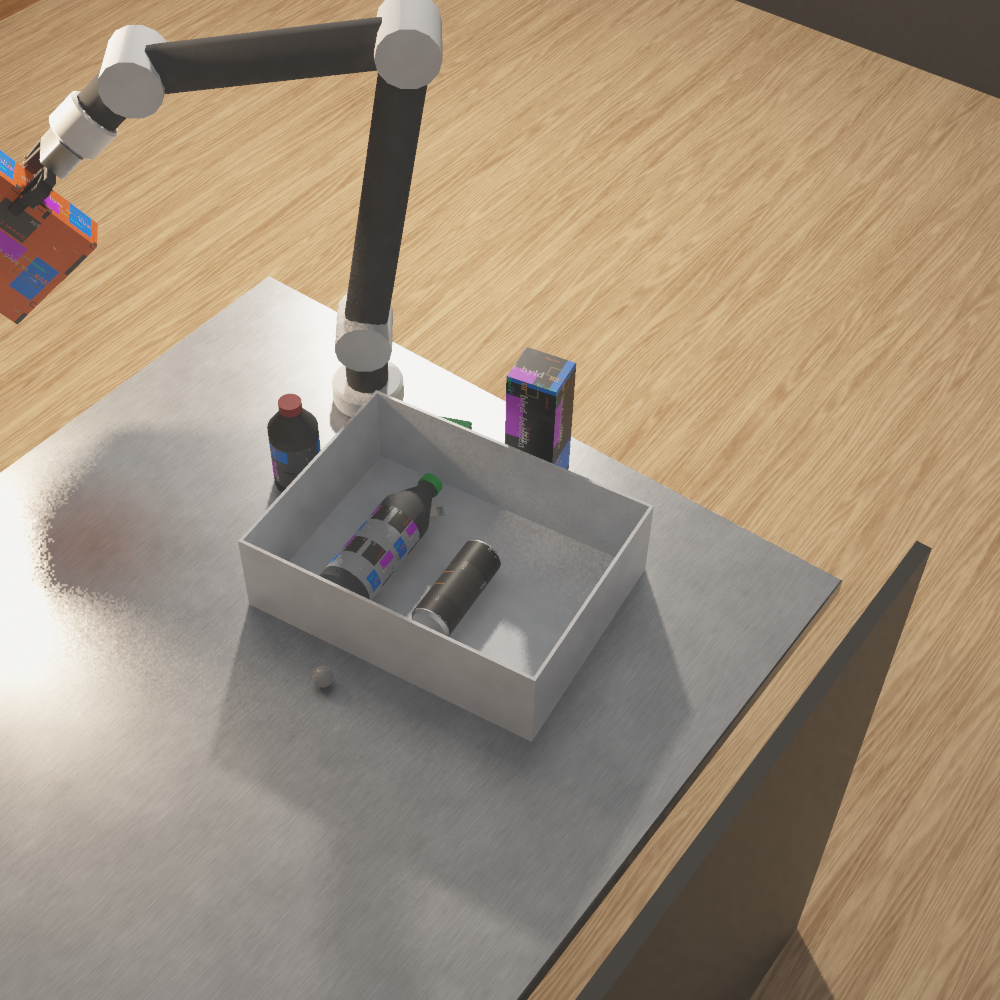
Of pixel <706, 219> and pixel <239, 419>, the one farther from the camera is pixel <706, 219>.
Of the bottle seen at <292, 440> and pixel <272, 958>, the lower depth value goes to pixel <272, 958>.
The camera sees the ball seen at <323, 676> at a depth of 1.74 m.
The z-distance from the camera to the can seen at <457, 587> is 1.79 m.
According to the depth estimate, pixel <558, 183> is 3.89 m from the camera.
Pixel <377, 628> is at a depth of 1.72 m.
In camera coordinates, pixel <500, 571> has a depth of 1.87 m.
